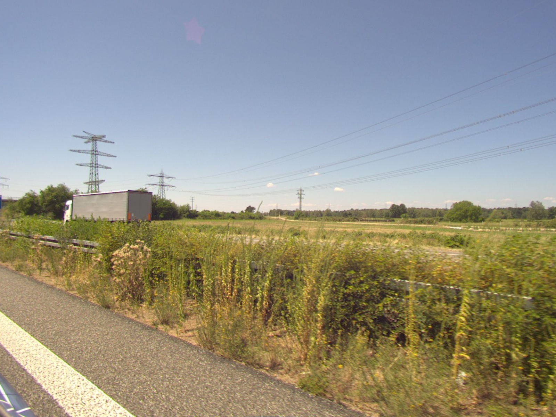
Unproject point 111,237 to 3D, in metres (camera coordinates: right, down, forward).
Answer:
(-3.49, 0.59, 7.17)

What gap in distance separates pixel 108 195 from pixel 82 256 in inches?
1116

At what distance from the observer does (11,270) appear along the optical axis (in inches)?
352

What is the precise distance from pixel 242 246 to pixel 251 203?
6.48 feet

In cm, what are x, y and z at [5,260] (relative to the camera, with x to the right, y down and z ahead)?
(-829, 154, 1033)

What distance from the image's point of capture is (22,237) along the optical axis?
12.4 m

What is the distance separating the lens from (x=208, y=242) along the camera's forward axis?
588cm

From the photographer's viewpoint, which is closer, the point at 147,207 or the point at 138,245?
the point at 138,245

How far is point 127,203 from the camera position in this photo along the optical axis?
32.3 m

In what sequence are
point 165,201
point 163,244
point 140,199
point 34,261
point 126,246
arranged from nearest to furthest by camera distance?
1. point 163,244
2. point 126,246
3. point 34,261
4. point 140,199
5. point 165,201

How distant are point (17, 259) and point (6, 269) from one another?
1028 mm

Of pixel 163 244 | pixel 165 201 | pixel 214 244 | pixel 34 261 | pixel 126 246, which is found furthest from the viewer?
pixel 165 201

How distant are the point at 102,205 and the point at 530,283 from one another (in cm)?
3901

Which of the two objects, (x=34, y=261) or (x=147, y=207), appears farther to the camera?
(x=147, y=207)

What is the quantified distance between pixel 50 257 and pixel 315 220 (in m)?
9.40

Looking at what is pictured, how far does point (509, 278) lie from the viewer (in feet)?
8.75

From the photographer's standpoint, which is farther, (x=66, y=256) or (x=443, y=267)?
(x=66, y=256)

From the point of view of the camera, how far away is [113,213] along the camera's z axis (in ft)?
113

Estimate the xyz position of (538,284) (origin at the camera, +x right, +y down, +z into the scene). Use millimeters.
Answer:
(2257, 644, 3068)

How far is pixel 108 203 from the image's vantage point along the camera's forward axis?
35.1m

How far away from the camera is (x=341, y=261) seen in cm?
1238

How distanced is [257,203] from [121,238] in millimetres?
4721

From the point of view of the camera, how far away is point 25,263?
10.1 meters
